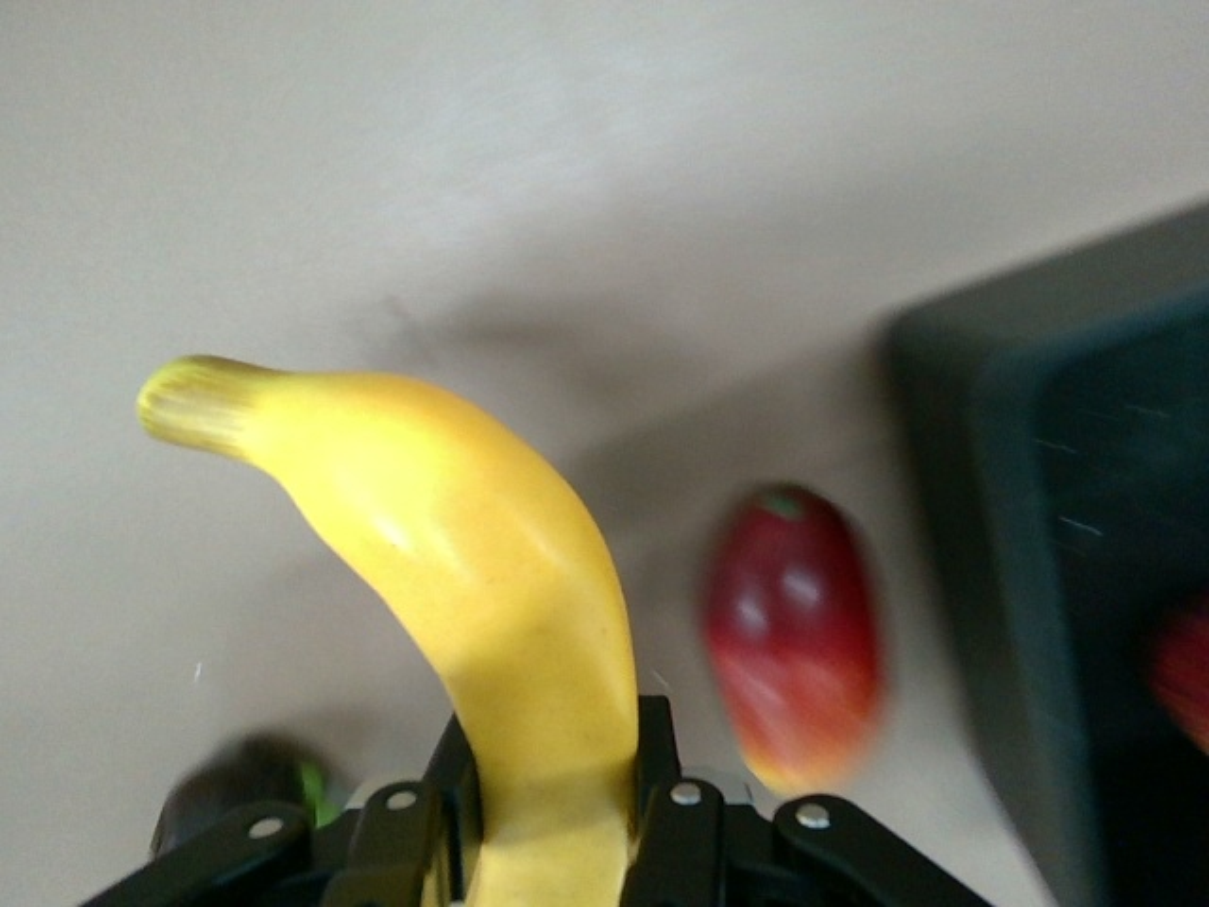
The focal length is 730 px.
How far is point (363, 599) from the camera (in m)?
0.29
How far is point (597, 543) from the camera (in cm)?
15.0
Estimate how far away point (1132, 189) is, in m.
0.25
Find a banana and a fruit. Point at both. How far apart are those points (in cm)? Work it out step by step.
Banana: pixel (435, 501), depth ≈ 13.5 cm
Fruit: pixel (790, 628), depth ≈ 23.6 cm
Difference across the image ≈ 10.1 cm
Depth difference = 23.6 − 13.5 = 10.1 cm
Total distance = √(difference across the image² + depth difference²) = √(10.1² + 10.1²) = 14.3 cm
